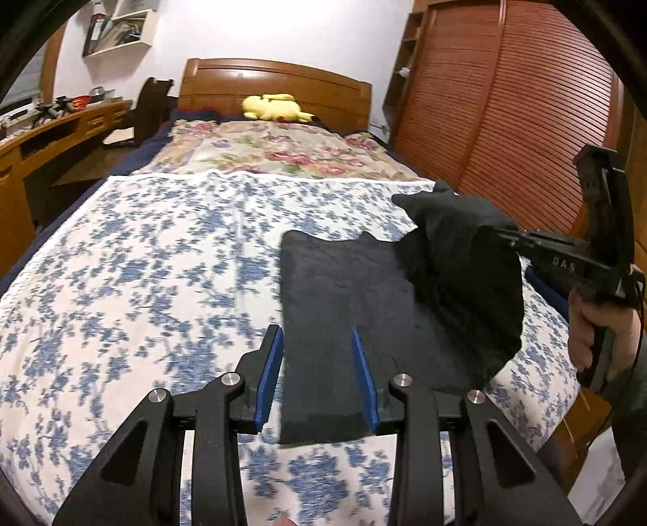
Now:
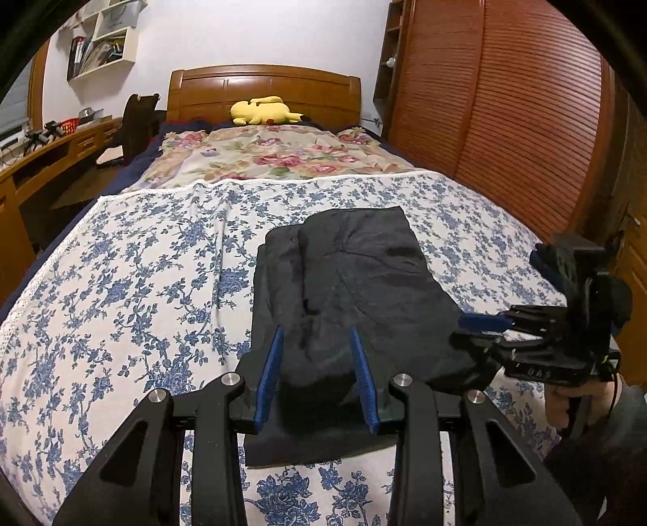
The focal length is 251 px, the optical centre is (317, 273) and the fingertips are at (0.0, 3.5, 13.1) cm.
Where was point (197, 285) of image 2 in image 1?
[219, 271]
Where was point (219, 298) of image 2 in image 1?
[242, 285]
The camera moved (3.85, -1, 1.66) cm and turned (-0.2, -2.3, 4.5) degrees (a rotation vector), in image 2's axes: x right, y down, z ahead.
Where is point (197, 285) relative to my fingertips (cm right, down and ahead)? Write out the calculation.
Same point in image 1: (219, 271)
Lens distortion: too large to triangulate
Depth by eye ~ 29.4 cm
Right of the camera ~ -15.2 cm
Down from the camera ~ 1.6 cm
From the fingertips = (right, down, depth) - fingertips = (-15.2, 1.6, 29.4) - (0.0, 3.5, 13.1) = (-15.2, -1.9, 16.3) cm
Between the fingers? no
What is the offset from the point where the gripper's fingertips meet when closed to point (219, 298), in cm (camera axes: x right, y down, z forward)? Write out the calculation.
Same point in image 1: (242, 285)
Lens distortion: too large to triangulate
Depth by eye ~ 28.3 cm
Right of the camera ~ -11.7 cm
Down from the camera ~ 3.0 cm
From the fingertips = (right, down, depth) - fingertips = (-11.7, 3.0, 28.3) - (0.0, 3.5, 13.1) = (-11.7, -0.5, 15.2) cm
Between the fingers? no
